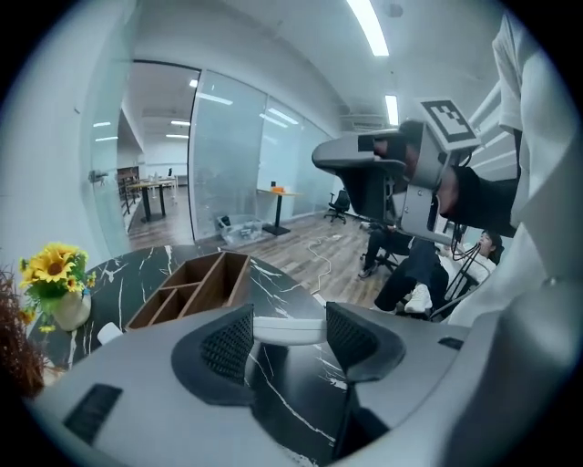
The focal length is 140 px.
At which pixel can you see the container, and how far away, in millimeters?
(187, 287), 183 millimeters

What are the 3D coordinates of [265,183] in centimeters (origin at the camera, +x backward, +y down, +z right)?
(-241.5, -96.1, -45.3)

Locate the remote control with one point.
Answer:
[274,329]

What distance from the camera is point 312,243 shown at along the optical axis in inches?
93.04

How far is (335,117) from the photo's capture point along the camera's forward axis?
3.177 m

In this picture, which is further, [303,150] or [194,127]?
[303,150]

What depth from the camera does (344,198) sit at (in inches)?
153.24

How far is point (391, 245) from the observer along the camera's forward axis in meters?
1.445

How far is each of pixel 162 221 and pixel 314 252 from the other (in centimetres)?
296.4

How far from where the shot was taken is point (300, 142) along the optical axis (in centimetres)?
265.2

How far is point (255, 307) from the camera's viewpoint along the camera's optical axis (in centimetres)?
29.7

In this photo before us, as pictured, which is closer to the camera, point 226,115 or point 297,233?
point 226,115

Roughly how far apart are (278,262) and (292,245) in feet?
1.731

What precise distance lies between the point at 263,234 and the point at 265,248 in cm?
46.3

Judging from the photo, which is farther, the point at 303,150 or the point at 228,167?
the point at 303,150

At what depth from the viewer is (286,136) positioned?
2318 millimetres

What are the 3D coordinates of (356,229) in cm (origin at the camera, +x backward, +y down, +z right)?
(-355.7, -18.4, 181.9)

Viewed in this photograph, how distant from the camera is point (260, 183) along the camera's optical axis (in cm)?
232.8

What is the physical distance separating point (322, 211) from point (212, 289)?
15.392 feet
